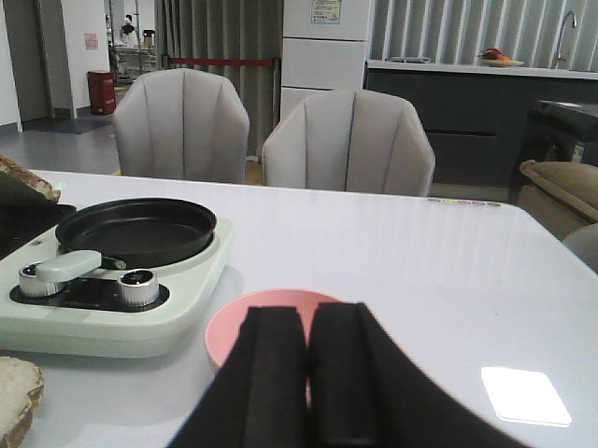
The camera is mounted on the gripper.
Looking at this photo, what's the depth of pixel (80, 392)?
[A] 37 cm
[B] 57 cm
A
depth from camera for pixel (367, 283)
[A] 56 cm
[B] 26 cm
A
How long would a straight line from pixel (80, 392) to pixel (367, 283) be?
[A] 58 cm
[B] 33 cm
B
